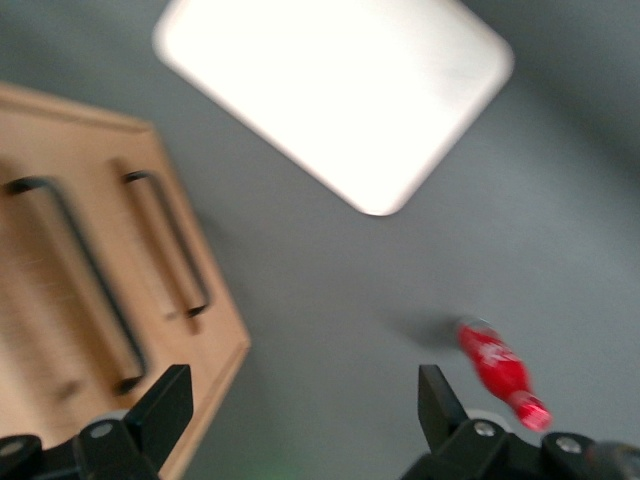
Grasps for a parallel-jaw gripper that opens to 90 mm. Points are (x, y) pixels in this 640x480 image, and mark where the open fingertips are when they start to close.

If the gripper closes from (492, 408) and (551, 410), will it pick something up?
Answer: Yes

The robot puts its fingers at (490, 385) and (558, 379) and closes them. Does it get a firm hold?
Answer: No

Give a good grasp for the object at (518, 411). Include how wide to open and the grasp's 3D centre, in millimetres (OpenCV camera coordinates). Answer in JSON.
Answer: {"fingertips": [[499, 410], [539, 385]], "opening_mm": 50, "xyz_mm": [208, 168, 407]}

